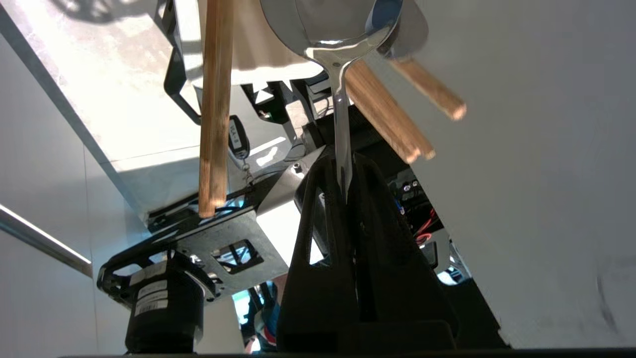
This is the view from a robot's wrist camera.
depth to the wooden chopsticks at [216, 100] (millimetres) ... 148
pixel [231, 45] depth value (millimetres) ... 156
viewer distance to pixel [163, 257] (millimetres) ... 419
